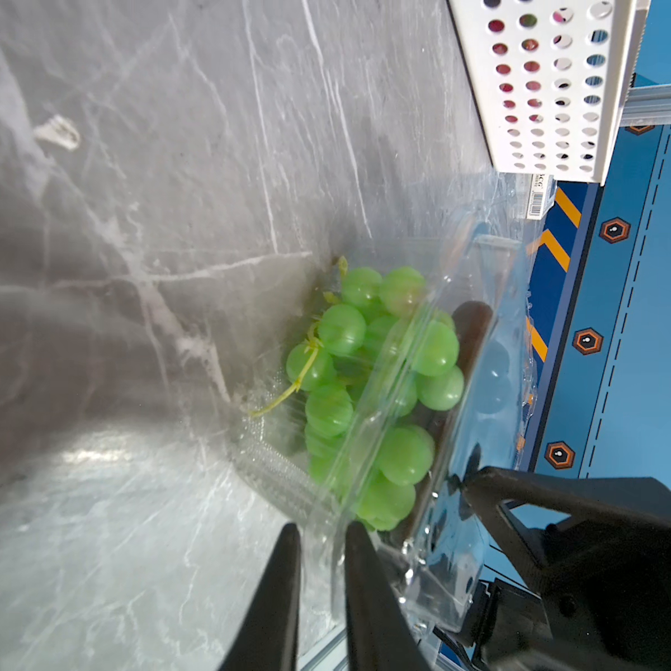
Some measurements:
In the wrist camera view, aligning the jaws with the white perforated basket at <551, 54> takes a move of 124mm to the right and 121mm up.
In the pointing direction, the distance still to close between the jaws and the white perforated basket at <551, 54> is 184mm.
